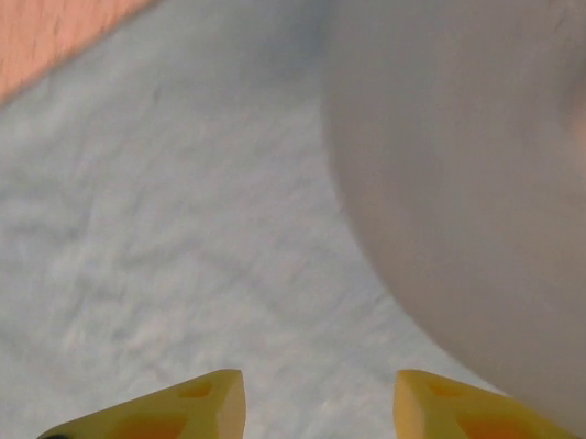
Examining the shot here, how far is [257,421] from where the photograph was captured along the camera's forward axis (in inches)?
7.55

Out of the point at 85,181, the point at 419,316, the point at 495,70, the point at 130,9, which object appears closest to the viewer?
the point at 495,70

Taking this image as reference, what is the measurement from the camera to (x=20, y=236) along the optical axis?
9.40 inches

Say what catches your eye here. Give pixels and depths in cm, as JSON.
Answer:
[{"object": "basket wall", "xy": [487, 182], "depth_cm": 13.5}, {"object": "t-shirt", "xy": [179, 238], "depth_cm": 19.5}]

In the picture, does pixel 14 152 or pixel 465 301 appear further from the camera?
pixel 14 152

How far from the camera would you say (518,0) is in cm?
12.4

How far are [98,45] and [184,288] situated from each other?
116 mm

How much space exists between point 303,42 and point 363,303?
101 millimetres

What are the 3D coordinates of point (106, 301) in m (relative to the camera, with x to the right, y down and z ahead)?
(-0.094, 0.041, 0.220)

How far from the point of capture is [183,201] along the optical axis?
192 mm

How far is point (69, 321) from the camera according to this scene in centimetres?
23.3

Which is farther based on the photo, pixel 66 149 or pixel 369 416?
pixel 66 149

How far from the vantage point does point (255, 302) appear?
184mm

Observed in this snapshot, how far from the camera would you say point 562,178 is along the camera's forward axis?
0.125m

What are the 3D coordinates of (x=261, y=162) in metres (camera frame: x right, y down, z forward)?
(-0.013, -0.023, 0.174)

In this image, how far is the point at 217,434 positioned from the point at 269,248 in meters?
0.110

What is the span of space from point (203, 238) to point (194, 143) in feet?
0.135

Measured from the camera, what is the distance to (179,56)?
182mm
